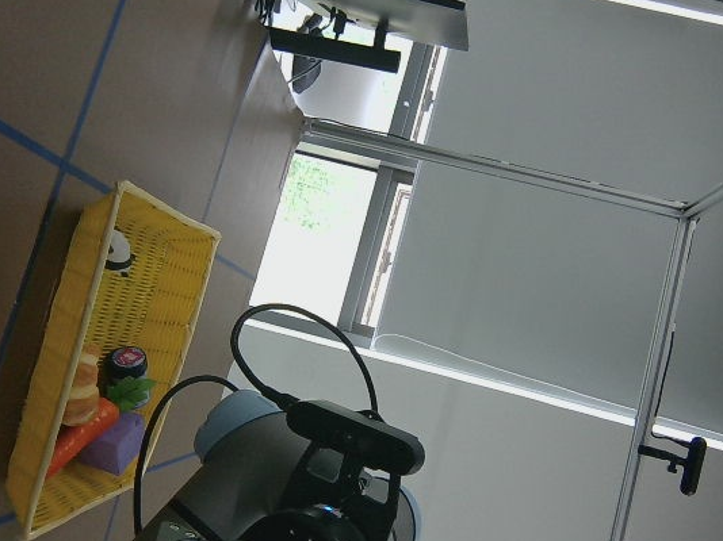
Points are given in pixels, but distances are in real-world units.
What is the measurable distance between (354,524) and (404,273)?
232.9 cm

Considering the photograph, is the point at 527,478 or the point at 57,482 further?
the point at 527,478

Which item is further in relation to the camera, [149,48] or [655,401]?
[655,401]

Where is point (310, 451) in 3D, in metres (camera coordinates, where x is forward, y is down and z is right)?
(0.425, 0.123, -0.034)

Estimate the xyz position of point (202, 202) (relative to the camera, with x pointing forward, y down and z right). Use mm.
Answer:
(1055, -113, -263)

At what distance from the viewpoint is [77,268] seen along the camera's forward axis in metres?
0.70

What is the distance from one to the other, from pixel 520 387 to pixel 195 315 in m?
1.93

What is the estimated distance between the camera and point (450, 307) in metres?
2.68

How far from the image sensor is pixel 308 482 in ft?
1.38

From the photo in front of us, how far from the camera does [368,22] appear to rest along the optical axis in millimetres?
1112

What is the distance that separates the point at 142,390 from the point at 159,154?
1.054 ft

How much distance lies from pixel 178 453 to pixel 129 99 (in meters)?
0.73

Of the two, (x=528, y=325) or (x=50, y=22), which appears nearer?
(x=50, y=22)

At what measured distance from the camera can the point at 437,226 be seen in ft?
8.91

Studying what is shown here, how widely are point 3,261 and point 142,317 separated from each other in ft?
1.04

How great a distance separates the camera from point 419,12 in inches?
39.55

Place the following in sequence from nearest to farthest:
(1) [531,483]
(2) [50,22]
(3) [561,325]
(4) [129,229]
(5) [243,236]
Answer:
(2) [50,22] → (4) [129,229] → (5) [243,236] → (1) [531,483] → (3) [561,325]

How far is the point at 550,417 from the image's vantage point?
2483mm

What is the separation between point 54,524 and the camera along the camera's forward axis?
725 millimetres

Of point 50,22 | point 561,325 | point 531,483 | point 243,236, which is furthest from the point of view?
point 561,325

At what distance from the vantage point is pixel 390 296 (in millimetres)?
2710

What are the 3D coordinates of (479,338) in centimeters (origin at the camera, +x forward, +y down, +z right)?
(265.6, 29.2, 50.6)

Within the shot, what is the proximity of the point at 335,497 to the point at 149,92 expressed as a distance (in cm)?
60.4
